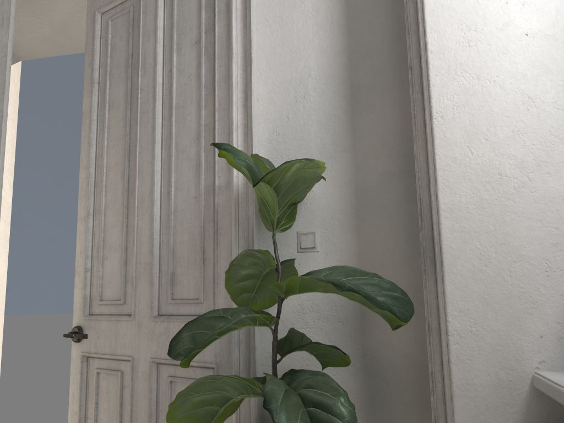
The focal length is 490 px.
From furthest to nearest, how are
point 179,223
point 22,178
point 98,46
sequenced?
point 22,178 > point 98,46 > point 179,223

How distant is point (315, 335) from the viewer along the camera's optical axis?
1.75m

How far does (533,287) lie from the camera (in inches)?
51.0

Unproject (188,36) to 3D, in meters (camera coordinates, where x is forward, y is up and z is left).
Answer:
(2.20, 0.81, 0.42)

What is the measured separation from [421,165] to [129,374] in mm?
1538

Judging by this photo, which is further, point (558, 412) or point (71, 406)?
point (71, 406)

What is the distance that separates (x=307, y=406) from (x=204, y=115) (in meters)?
1.31

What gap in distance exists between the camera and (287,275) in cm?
166

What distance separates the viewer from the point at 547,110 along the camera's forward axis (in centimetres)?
136

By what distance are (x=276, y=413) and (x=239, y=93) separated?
4.14 feet

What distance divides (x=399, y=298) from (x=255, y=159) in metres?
0.72

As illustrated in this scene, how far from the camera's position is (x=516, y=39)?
1.40m

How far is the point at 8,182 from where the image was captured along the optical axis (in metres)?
3.27

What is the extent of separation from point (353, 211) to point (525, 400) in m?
0.81

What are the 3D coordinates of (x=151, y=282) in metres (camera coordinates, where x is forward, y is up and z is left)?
(2.10, -0.29, 0.56)

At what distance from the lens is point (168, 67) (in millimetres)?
2249

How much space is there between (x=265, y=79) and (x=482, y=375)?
1.30m

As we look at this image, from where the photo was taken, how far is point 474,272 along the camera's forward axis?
1.33 metres

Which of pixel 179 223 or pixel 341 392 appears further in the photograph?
pixel 179 223

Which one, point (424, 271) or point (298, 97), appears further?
point (298, 97)

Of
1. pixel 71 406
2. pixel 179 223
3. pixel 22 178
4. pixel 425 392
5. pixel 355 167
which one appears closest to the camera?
pixel 425 392

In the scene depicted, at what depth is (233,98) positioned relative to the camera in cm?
194

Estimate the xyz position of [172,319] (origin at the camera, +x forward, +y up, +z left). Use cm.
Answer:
(200, -42, 45)
